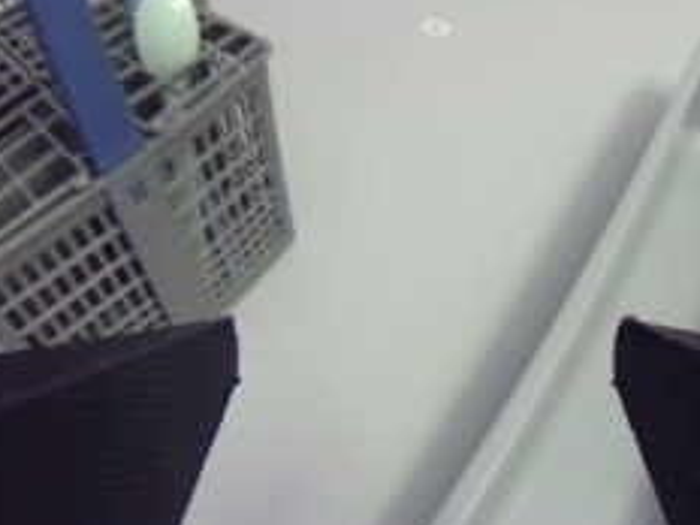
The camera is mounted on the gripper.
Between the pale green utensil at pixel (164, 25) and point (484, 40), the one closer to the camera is the pale green utensil at pixel (164, 25).
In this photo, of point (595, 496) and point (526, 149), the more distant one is point (526, 149).
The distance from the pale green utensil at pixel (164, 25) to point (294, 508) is 190 mm.
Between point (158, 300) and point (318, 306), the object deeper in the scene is point (318, 306).
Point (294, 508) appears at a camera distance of 263 mm.
